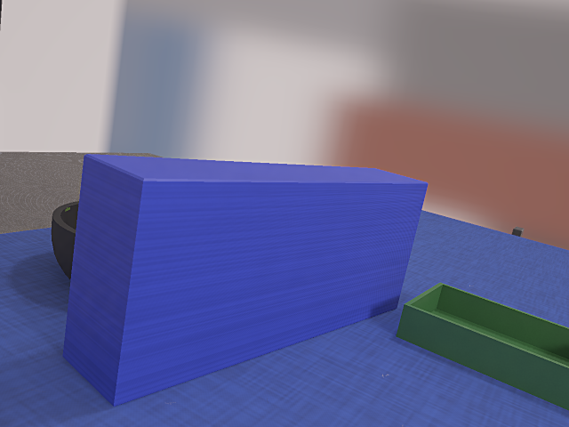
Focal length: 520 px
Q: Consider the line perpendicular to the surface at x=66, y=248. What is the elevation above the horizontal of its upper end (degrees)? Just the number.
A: 6
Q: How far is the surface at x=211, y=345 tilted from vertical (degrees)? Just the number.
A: 0
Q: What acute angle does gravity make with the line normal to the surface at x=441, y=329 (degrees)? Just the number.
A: 90
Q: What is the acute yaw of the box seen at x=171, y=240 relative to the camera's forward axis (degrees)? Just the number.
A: 40
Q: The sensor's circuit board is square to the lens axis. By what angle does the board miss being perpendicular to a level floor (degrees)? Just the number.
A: 12
